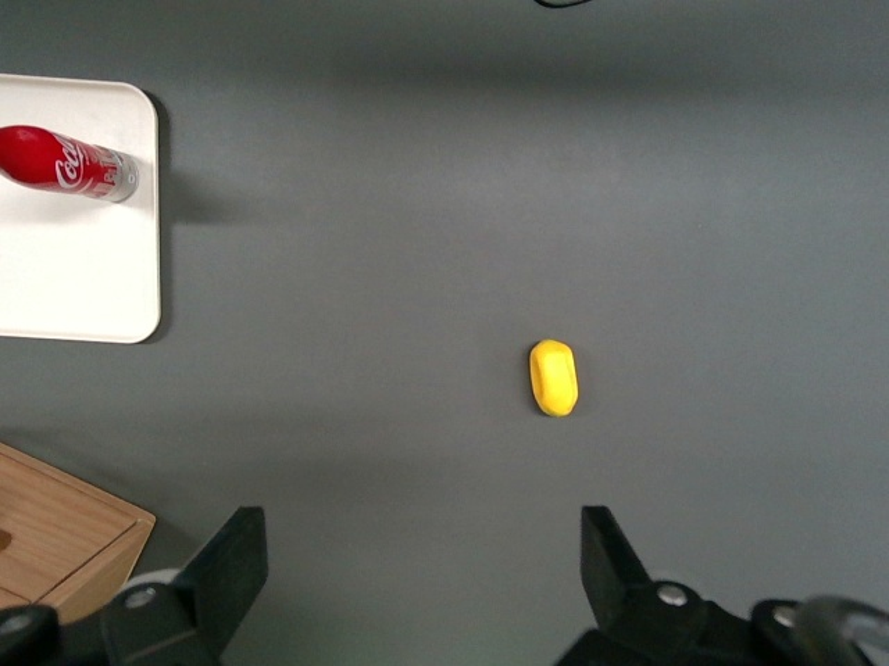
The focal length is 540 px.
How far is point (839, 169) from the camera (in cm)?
56.1
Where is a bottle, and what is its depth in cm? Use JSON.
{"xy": [42, 158], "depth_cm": 43.2}
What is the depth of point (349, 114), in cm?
54.6
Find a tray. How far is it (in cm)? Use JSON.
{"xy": [78, 255], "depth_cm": 56.2}
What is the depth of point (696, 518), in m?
0.61
